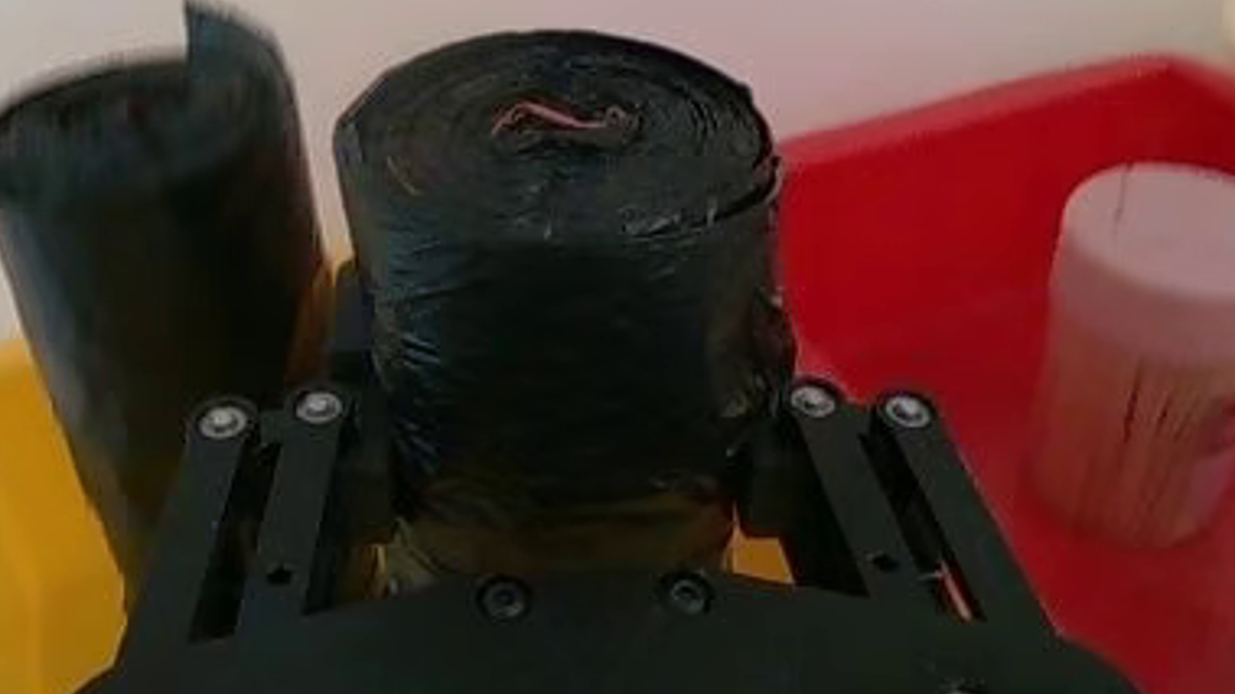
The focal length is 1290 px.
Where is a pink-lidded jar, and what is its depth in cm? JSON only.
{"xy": [1177, 265], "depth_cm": 27.5}
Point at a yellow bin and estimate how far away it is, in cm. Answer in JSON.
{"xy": [4, 614], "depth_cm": 28.7}
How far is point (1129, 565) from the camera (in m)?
0.308
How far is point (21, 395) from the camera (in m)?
0.302
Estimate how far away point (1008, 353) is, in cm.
37.4
